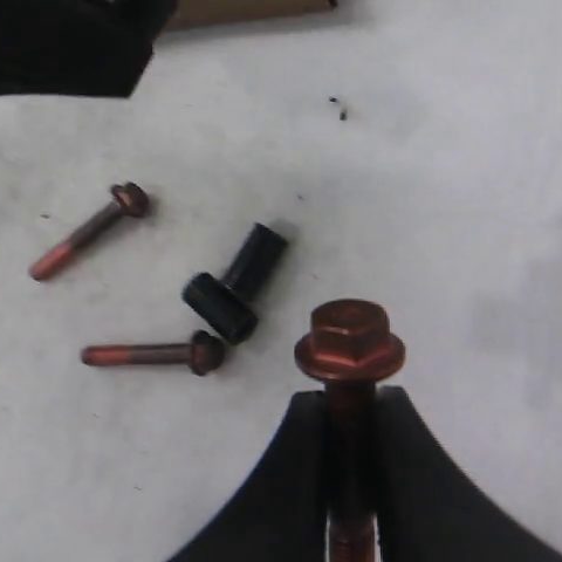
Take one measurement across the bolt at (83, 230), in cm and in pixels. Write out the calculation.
Actual size ~ 7.0 cm
Endpoints: (34, 263), (143, 191)
Apparent size = sqrt((143 - 34)**2 + (263 - 191)**2) = 131 px
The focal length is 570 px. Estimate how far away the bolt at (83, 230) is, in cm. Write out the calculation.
Depth = focal length * actual size / apparent size = 570 * 7.0 / 131 = 30.5 cm
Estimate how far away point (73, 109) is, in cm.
31.2
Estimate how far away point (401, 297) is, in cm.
26.2
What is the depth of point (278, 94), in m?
0.292
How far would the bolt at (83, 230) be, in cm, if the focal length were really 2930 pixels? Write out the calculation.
Depth = focal length * actual size / apparent size = 2930 * 7.0 / 131 = 156.6 cm
